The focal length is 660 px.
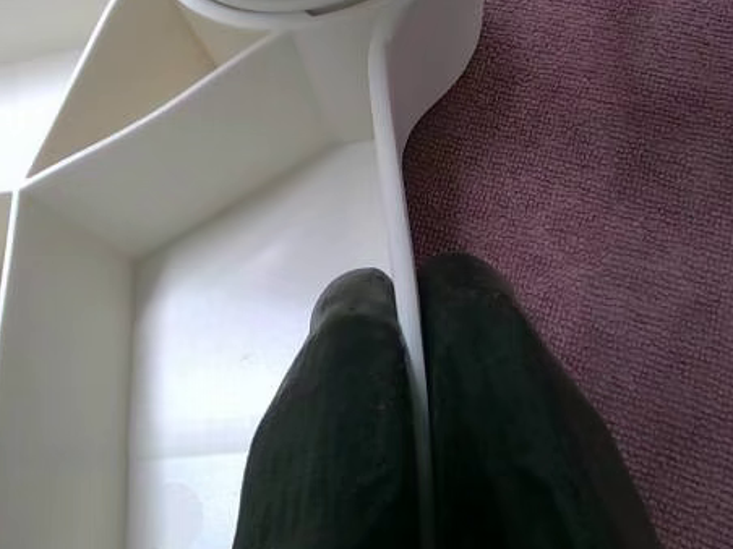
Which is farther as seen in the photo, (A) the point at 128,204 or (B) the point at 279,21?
(A) the point at 128,204

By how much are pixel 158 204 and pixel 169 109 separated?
1.00 inches

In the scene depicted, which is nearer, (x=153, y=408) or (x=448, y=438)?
(x=448, y=438)

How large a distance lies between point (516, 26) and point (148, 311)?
3.78 inches

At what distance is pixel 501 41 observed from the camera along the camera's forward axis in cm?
13.5

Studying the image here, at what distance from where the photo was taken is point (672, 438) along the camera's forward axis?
0.353 feet

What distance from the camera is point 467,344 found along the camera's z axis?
6.8 cm

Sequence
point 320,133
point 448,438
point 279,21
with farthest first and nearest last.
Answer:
1. point 320,133
2. point 279,21
3. point 448,438

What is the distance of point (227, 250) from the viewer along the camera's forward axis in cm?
13.3

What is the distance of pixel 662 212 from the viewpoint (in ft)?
0.389

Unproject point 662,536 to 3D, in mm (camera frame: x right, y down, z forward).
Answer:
(45, 40, 104)

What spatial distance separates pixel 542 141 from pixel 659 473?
6.2cm

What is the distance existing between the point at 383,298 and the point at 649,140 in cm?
7.3

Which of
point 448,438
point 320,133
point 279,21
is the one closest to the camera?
point 448,438

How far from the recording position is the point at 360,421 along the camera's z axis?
61 mm

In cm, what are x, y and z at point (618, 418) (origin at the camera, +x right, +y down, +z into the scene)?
(4.1, 2.3, 11.0)

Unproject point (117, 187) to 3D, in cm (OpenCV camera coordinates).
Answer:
(-4.7, -1.7, 12.2)

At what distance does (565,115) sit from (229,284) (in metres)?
0.073

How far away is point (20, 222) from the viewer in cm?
11.8

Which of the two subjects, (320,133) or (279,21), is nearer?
(279,21)

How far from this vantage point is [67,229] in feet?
0.416

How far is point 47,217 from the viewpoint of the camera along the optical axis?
12.4 cm

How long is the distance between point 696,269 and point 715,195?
0.048 feet
